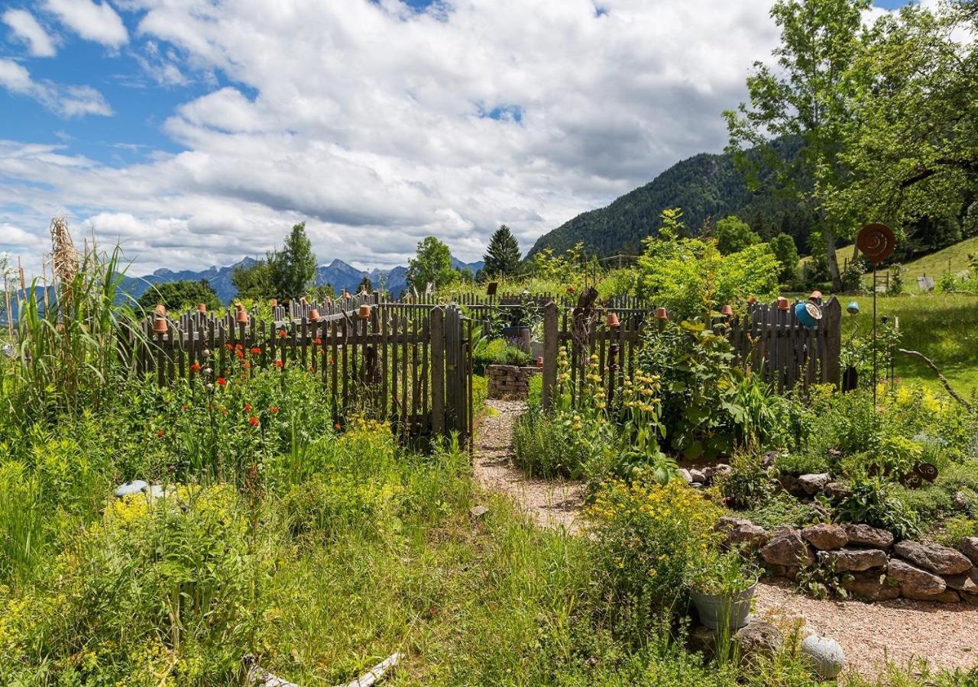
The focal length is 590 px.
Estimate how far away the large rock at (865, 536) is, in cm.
403.9
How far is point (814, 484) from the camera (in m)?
4.734
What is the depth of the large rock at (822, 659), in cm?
301.2
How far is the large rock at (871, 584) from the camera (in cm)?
398.6
